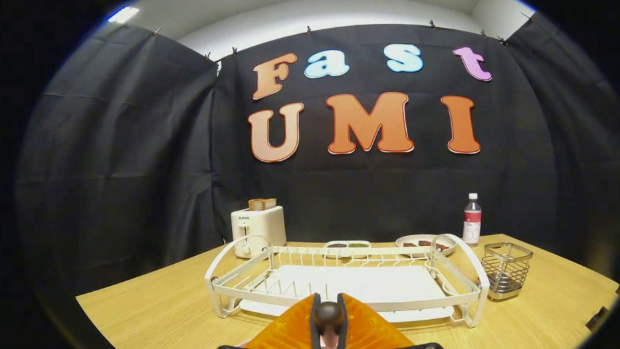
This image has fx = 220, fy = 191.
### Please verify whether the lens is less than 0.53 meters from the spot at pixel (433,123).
nope

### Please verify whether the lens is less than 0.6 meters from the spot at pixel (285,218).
nope

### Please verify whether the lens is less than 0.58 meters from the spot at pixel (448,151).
nope

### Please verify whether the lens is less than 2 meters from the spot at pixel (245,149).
yep

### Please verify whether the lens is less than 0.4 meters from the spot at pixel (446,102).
nope

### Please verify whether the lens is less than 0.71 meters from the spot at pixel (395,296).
yep

